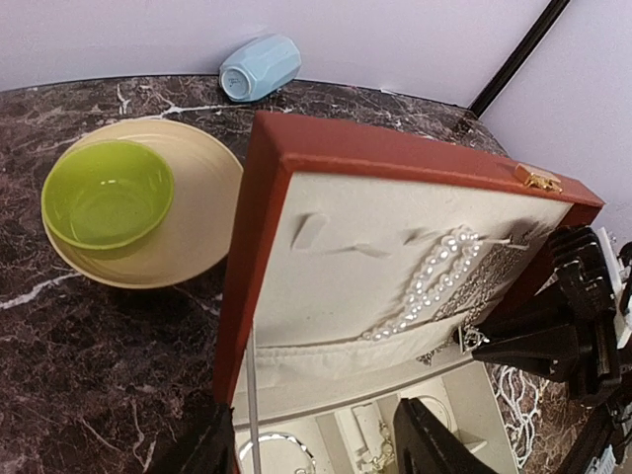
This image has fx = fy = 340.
Not the pixel distance, the real one: how far is the spot at [529, 134] from the spot at [506, 147]? No need to be exact. 8 cm
what depth is the spot at [228, 135] at
No need to be exact. 40 cm
Who is nearer to the camera, the spot at [115, 26] or the spot at [289, 160]? The spot at [289, 160]
Tell me the distance from the viewpoint to the spot at [529, 134]. No need to be exact. 73 cm
The spot at [115, 26] from the spot at [443, 42], distance? No need to be exact. 61 cm
